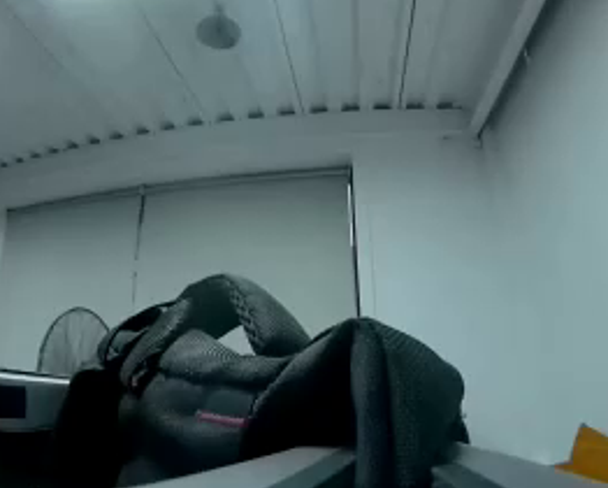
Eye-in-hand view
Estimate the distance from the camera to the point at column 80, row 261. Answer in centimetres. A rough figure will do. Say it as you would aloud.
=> two hundred ninety centimetres
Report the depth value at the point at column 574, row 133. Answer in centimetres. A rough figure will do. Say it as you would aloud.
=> one hundred thirty-one centimetres
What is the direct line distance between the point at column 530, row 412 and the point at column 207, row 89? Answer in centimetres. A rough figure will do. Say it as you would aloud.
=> three hundred three centimetres
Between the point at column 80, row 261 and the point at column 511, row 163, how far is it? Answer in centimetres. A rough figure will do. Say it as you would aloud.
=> three hundred forty-three centimetres
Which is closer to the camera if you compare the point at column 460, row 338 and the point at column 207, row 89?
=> the point at column 460, row 338
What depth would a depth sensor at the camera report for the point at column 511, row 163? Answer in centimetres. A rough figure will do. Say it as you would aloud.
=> two hundred one centimetres
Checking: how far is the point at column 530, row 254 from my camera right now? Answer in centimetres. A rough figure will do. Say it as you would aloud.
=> one hundred eighty centimetres
